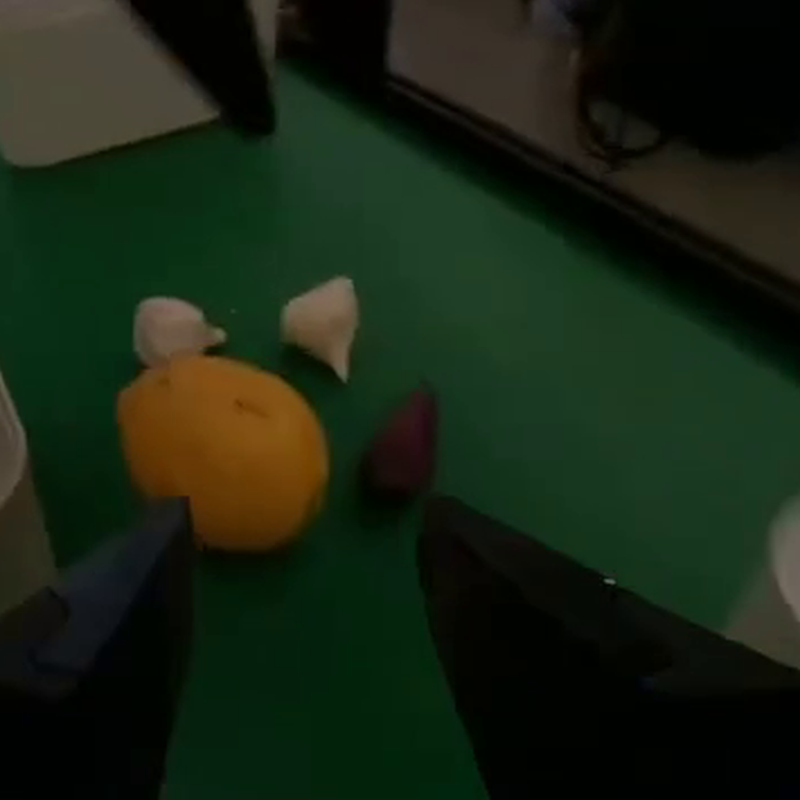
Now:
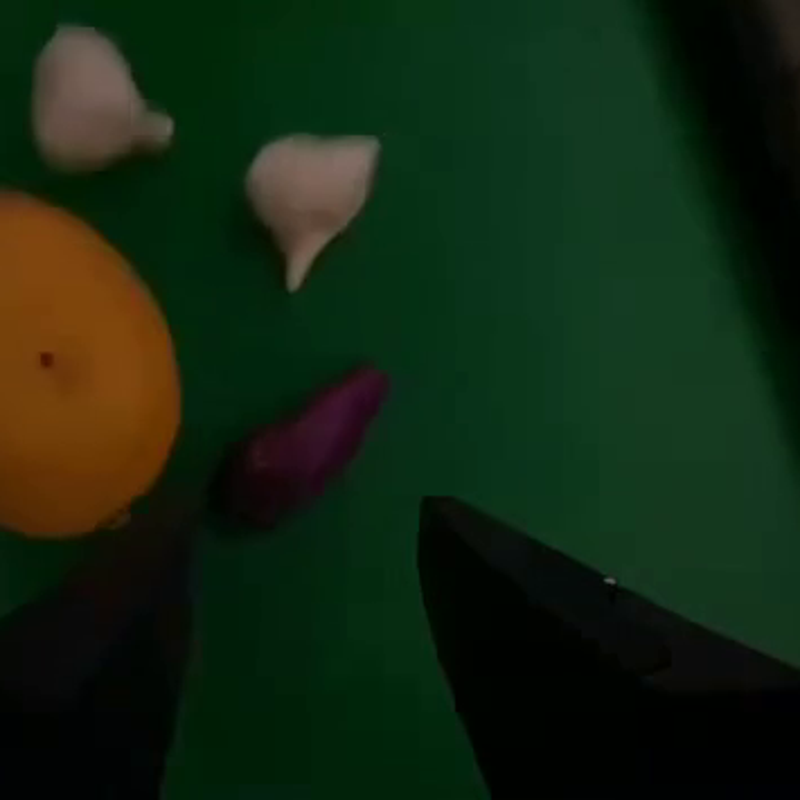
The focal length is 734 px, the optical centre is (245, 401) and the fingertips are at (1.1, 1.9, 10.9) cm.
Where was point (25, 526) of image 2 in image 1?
[250, 538]
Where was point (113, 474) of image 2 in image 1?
[301, 477]
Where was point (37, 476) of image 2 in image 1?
[263, 469]
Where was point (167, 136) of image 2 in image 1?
[223, 337]
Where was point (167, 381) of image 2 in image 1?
[311, 420]
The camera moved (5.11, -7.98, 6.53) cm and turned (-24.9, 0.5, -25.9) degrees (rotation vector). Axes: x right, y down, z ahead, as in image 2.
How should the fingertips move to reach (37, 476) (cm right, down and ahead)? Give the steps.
Match in image 1: (263, 469)
Lens distortion: small
Without the rotation = (263, 469) rotated by (24.9, -0.5, 25.9) degrees = (299, 151)
Shift in y = 151 − 476 = -325 px
Pixels from centre = 151 − 401 = -250 px
Depth = (focal length × move down − pixels from centre × move ahead) ÷ shift = (734 × (-7.98) − (-250) × 6.53) ÷ (-325) = (-5857.32 − (-1632.5)) ÷ (-325) = -4224.82 ÷ (-325) = 13.0 cm
Right of the camera = (x − centre x) × depth ÷ focal length = (37 − 245) × 13.0 ÷ 734 = -3.7 cm
Down from the camera = (y − centre y) × depth ÷ focal length = (476 − 401) × 13.0 ÷ 734 = 1.3 cm
Offset = (right, down, depth) − fingertips = (-3.7, 1.3, 13.0) − (1.1, 1.9, 10.9) = (-4.8, -0.6, 2.1) cm
Between the fingers? no
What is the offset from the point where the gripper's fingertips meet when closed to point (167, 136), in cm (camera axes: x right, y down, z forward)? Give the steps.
Match in image 1: (223, 337)
Lens distortion: small
Without the rotation = (223, 337) rotated by (24.9, -0.5, 25.9) degrees = (327, -14)
Shift in x = 327 − 167 = 160 px
Pixels from centre = 327 − 245 = 82 px
Depth = (focal length × move right − pixels from centre × move ahead) ÷ shift = (734 × 5.11 − 82 × 6.53) ÷ 160 = (3750.74 − 535.46) ÷ 160 = 3215.28 ÷ 160 = 20.1 cm
Right of the camera = (x − centre x) × depth ÷ focal length = (167 − 245) × 20.1 ÷ 734 = -2.1 cm
Down from the camera = (y − centre y) × depth ÷ focal length = (136 − 401) × 20.1 ÷ 734 = -7.3 cm
Offset = (right, down, depth) − fingertips = (-2.1, -7.3, 20.1) − (1.1, 1.9, 10.9) = (-3.2, -9.2, 9.2) cm
Between the fingers? no
